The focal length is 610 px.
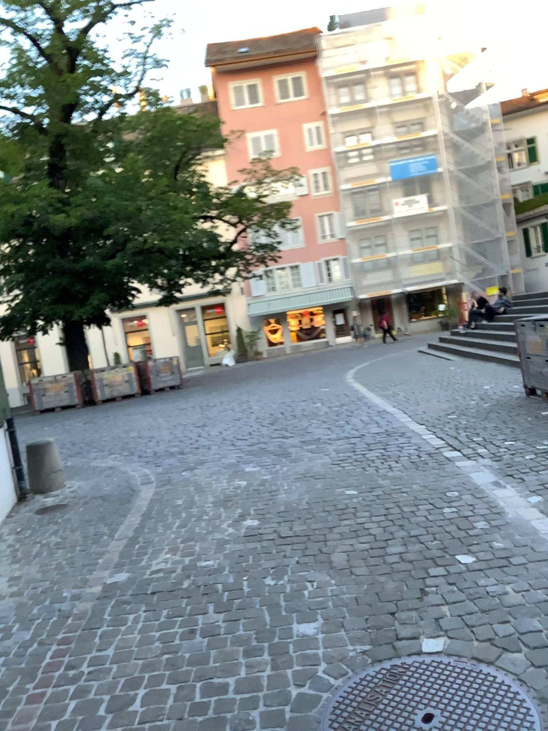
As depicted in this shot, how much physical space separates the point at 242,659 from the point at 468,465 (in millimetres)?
2880

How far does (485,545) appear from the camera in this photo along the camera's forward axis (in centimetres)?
326

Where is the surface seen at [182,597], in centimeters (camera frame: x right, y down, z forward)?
(-46, 122, 311)

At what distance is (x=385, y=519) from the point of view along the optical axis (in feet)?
12.7

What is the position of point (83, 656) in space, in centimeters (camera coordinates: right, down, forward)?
(-82, 130, 266)

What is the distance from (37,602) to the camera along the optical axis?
325 cm

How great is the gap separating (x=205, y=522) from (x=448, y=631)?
6.78 ft

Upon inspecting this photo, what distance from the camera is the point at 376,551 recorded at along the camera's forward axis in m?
3.39

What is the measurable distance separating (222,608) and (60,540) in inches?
68.2

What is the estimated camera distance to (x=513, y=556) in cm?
307

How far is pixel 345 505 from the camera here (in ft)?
13.9

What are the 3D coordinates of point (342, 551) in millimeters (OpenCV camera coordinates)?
(393, 1090, 3445)

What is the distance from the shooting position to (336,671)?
231 cm

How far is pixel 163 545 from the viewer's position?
12.7ft

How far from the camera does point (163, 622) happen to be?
287 centimetres
